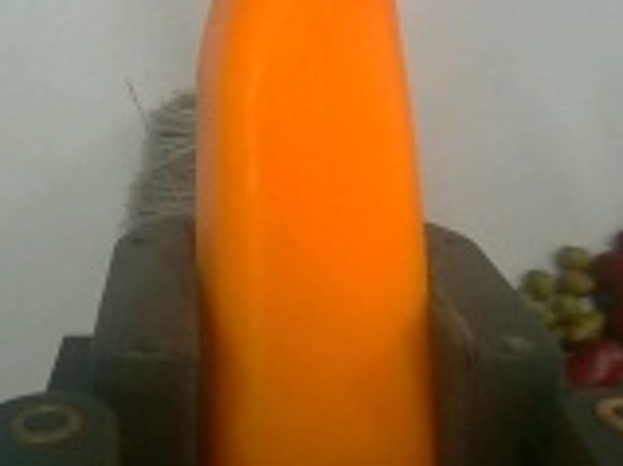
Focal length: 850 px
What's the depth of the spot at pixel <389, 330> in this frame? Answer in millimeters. 87
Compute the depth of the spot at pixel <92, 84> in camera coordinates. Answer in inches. 6.2
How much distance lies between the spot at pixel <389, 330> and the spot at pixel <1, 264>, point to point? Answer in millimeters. 87
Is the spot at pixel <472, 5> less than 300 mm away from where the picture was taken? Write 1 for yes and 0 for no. 1
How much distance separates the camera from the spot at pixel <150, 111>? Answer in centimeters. 15.6
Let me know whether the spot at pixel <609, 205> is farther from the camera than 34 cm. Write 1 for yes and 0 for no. 0
